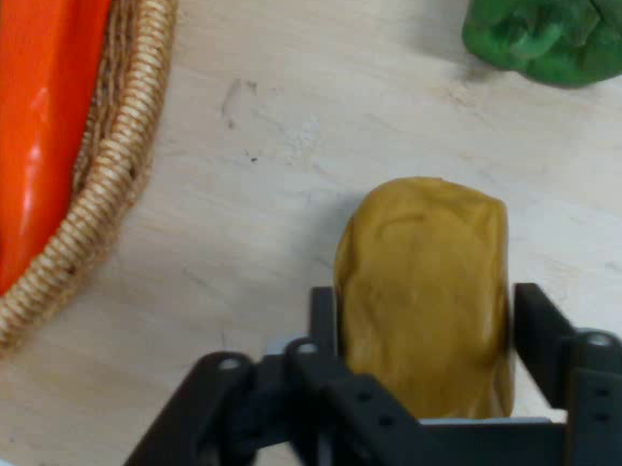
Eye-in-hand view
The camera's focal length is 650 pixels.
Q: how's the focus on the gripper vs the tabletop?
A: gripper blurry, tabletop sharper
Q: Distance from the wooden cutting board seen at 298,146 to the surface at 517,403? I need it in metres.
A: 0.128 metres
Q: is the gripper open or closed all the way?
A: The gripper's fingers are apart, not closed all the way.
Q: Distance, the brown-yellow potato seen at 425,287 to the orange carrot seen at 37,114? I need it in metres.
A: 0.142 metres
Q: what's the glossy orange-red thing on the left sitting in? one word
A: basket
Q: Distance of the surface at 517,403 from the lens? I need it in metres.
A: 0.238 metres
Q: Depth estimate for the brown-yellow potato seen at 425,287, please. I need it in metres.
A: 0.182 metres
